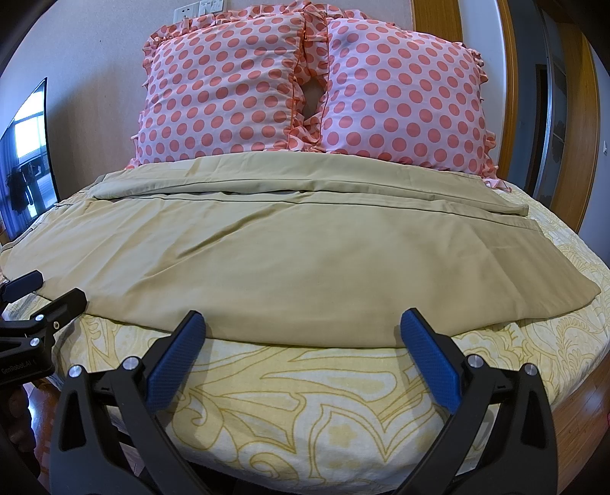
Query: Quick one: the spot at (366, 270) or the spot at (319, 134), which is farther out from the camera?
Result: The spot at (319, 134)
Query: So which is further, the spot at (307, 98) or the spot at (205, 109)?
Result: The spot at (307, 98)
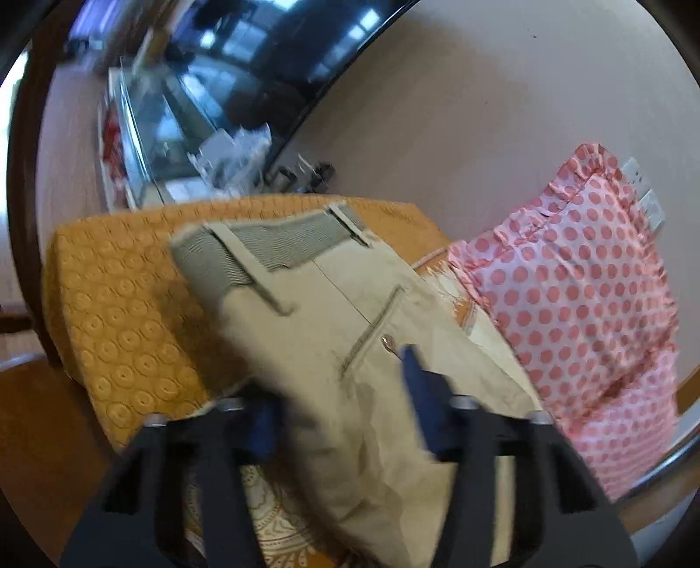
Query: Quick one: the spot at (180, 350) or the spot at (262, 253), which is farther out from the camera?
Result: The spot at (262, 253)
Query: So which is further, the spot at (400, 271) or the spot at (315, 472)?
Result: The spot at (400, 271)
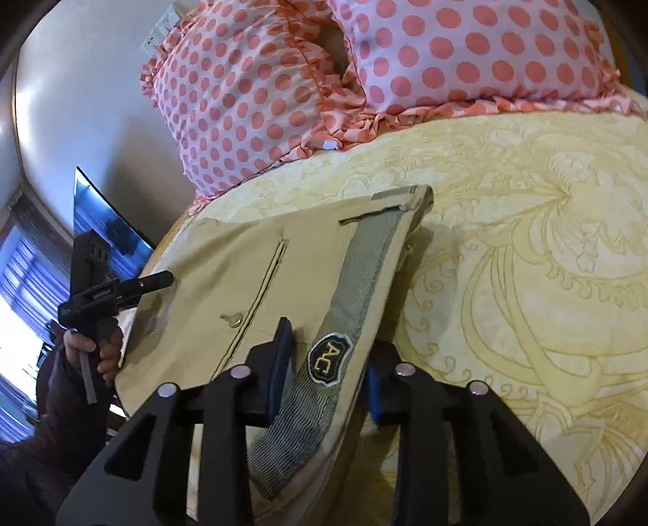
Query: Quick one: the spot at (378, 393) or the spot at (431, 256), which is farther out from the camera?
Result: The spot at (431, 256)
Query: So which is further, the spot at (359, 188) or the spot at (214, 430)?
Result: The spot at (359, 188)
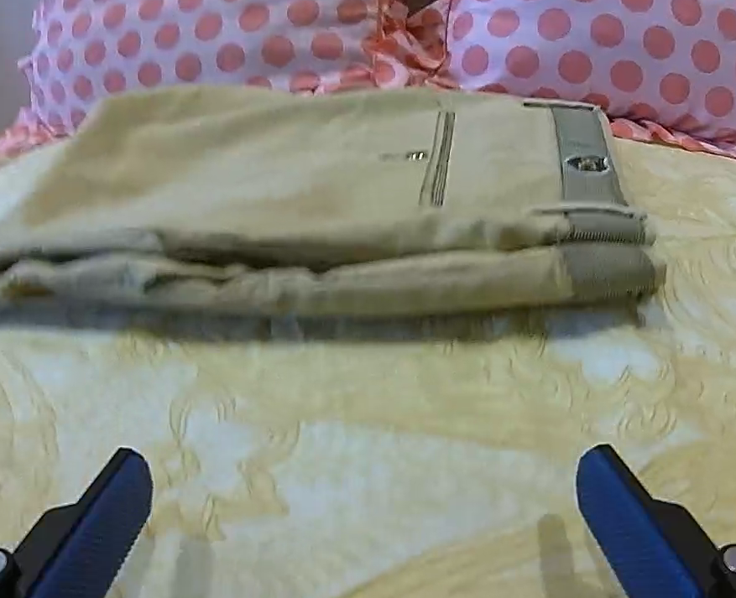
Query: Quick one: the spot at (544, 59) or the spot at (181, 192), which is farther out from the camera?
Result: The spot at (544, 59)
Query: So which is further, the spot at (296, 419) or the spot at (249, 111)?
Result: The spot at (249, 111)
